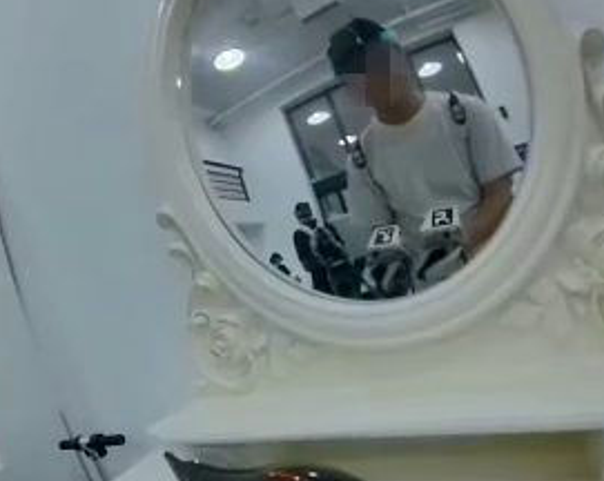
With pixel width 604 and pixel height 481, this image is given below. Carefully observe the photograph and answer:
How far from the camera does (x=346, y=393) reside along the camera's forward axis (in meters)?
0.40

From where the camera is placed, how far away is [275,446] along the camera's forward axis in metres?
0.34

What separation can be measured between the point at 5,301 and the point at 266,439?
0.97 m

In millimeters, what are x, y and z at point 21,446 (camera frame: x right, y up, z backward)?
(-812, -558, -629)

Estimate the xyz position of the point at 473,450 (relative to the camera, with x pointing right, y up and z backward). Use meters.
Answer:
(0.202, -0.216, -0.314)

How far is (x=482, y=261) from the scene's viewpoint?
352 millimetres

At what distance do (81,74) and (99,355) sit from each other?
66.8 cm

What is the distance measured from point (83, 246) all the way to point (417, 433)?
0.76 m

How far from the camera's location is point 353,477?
230mm

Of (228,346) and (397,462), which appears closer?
(397,462)

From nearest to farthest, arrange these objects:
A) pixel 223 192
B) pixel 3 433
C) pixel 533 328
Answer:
pixel 533 328
pixel 223 192
pixel 3 433

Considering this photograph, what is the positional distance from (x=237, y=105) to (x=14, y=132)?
0.80 metres

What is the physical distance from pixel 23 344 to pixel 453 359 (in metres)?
1.11

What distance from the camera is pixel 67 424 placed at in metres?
0.77

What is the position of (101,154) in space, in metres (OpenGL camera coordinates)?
(-0.406, 0.202, -0.645)

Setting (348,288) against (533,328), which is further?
(348,288)

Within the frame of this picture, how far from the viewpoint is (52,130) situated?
71.8 centimetres

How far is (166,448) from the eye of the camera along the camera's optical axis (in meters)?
0.40

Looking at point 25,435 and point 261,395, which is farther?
point 25,435

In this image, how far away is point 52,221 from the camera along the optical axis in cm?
73.0

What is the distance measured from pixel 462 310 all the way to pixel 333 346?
16.1 cm

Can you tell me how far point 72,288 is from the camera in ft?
2.32

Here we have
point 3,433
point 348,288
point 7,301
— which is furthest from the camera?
point 7,301
